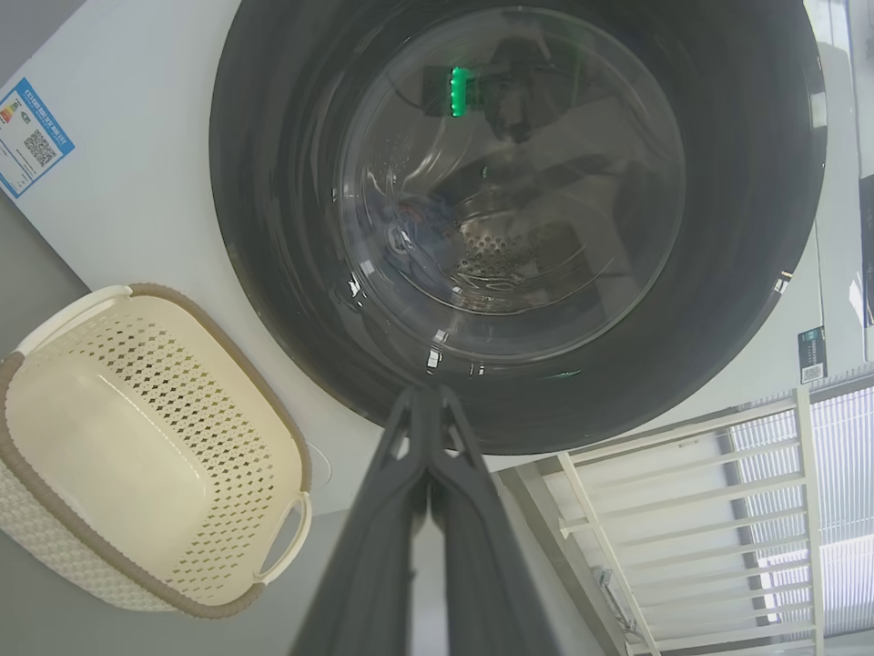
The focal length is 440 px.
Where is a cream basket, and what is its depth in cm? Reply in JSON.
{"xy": [38, 538], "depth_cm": 30.4}
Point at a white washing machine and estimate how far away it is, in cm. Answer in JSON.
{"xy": [129, 210], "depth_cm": 42.2}
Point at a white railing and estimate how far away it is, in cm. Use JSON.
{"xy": [675, 509], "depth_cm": 157.4}
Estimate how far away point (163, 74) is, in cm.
35.4
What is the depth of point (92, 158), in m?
0.399
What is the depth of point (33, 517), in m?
0.292
